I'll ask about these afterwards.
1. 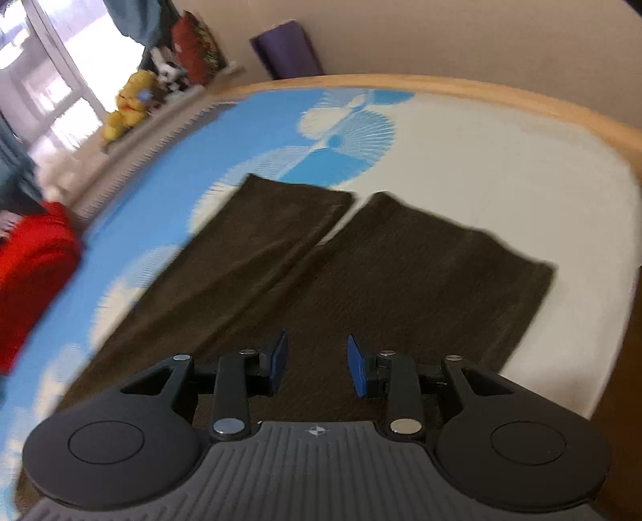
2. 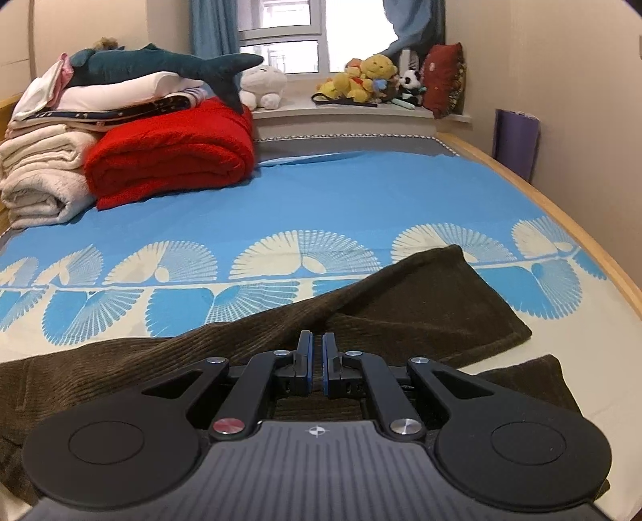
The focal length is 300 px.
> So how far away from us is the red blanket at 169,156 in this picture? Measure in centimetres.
73.3
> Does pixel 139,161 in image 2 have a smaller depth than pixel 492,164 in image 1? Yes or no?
No
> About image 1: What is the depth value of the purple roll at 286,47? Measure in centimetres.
91.1
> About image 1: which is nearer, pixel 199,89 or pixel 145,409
pixel 145,409
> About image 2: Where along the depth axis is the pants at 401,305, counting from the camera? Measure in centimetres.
43.0
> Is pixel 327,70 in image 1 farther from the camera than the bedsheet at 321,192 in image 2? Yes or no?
Yes
